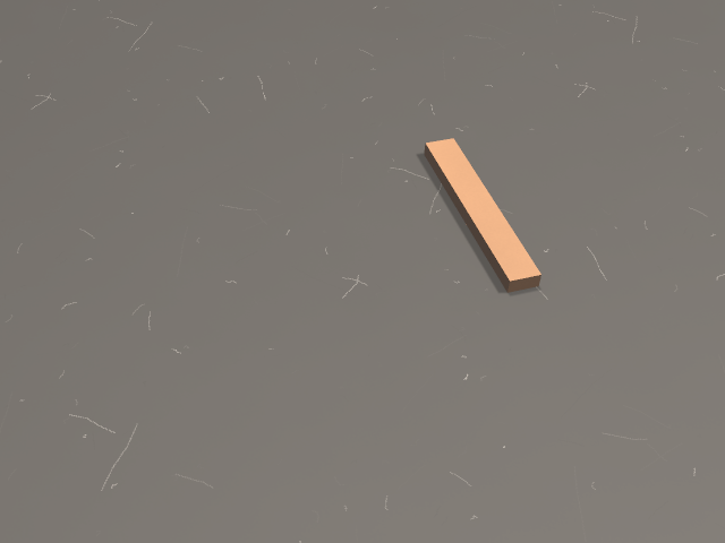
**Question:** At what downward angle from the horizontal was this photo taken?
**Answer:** 44°.

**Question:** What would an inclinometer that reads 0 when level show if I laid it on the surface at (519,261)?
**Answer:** 0°.

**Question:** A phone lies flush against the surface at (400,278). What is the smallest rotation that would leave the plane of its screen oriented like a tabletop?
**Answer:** 0°.

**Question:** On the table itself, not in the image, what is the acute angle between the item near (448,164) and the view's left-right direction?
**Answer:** 71°.

